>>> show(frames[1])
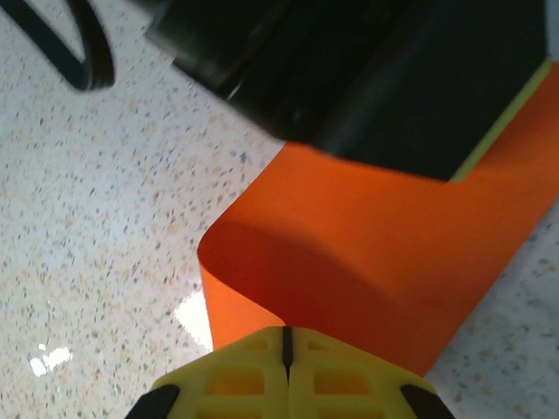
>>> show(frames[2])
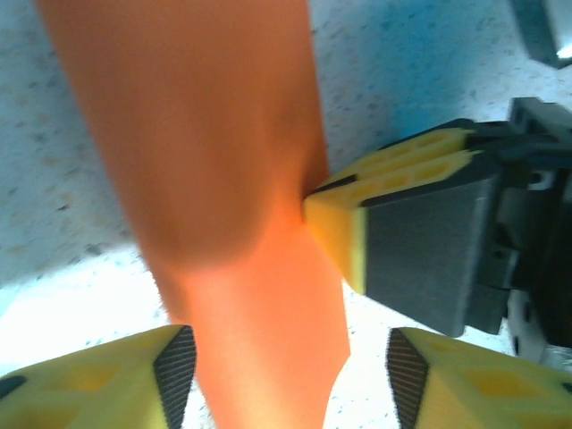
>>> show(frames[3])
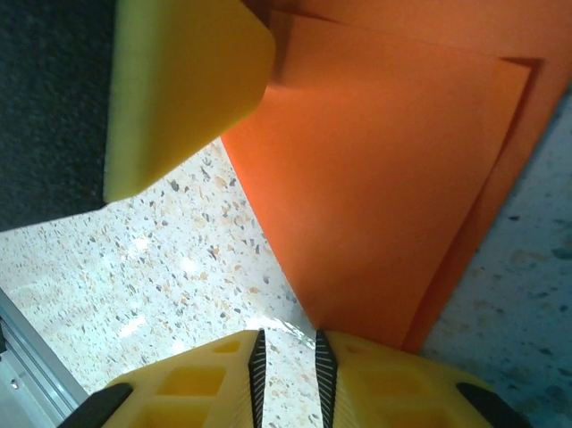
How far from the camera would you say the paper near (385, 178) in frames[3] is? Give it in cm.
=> ~7.1 cm
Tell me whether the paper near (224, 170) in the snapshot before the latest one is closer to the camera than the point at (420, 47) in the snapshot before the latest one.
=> Yes
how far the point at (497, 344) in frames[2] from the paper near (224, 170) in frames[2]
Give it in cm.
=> ~29.3 cm
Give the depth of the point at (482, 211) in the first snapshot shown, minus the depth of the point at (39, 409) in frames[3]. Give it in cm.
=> -19.5 cm
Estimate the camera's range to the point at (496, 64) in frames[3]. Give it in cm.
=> ~5.5 cm
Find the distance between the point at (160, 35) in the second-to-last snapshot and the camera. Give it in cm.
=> ~9.5 cm
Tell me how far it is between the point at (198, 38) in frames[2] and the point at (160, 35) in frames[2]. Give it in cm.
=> ~1.0 cm
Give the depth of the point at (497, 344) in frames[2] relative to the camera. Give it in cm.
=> ~29.2 cm
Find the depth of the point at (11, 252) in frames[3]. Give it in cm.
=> ~23.1 cm
